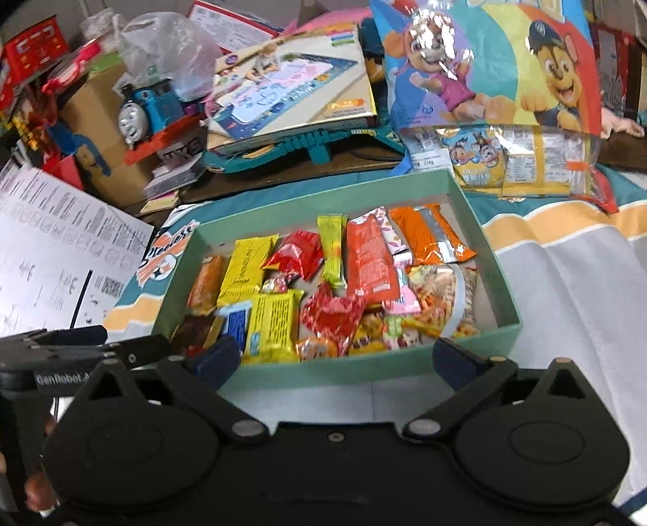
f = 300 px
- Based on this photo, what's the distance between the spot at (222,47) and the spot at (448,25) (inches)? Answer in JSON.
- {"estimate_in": 23.8}
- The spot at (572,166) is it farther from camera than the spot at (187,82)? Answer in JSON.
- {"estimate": false}
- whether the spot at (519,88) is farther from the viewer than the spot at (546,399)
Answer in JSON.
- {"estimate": true}
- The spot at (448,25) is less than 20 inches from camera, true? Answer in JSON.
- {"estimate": true}
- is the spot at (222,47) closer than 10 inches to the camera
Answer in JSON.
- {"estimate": false}
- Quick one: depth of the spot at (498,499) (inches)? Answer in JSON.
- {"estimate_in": 1.3}
